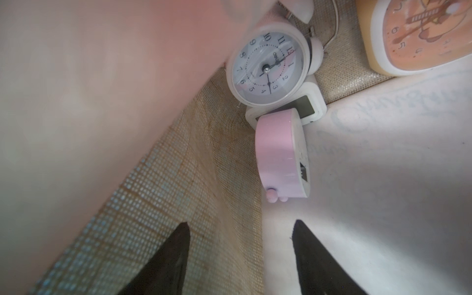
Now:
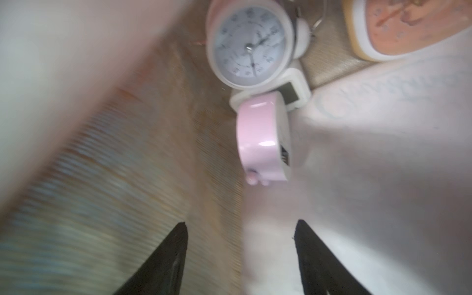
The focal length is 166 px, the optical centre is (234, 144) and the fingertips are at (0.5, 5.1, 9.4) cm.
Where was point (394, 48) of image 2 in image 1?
[413, 63]
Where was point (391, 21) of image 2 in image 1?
[409, 38]
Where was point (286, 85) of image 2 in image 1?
[302, 99]
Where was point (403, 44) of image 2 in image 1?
[422, 60]
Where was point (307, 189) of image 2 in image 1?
[327, 204]
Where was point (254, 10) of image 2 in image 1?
[272, 34]
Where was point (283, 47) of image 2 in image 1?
[299, 66]
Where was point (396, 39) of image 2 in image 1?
[414, 55]
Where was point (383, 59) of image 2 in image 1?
[401, 74]
